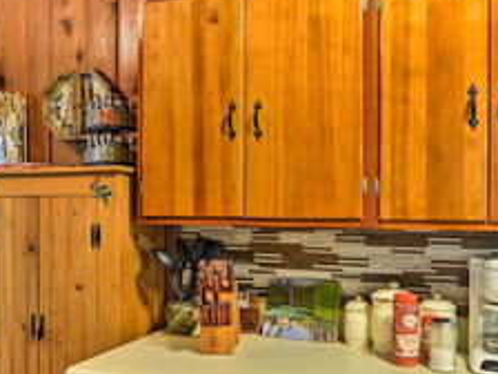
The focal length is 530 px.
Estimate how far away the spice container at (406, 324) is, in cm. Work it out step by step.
Edge pixels: (407, 290), (405, 366)
Physical size ≈ 22.4 cm
Size in pixels = √((407 - 405)² + (366 - 290)²) = 76 px
Depth = focal length × physical size / size in pixels = 530 × 22.4 / 76 = 156.2 cm
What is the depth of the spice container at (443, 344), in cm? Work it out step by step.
Edge pixels: (441, 316), (439, 372)
Physical size ≈ 16.3 cm
Size in pixels = √((441 - 439)² + (372 - 316)²) = 56 px
Depth = focal length × physical size / size in pixels = 530 × 16.3 / 56 = 154.3 cm
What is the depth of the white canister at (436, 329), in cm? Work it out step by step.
Edge pixels: (437, 295), (441, 372)
Physical size ≈ 23.6 cm
Size in pixels = √((441 - 437)² + (372 - 295)²) = 77 px
Depth = focal length × physical size / size in pixels = 530 × 23.6 / 77 = 162.4 cm
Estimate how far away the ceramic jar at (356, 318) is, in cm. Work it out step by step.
Edge pixels: (356, 296), (355, 348)
Physical size ≈ 17.7 cm
Size in pixels = √((356 - 355)² + (348 - 296)²) = 52 px
Depth = focal length × physical size / size in pixels = 530 × 17.7 / 52 = 180.4 cm
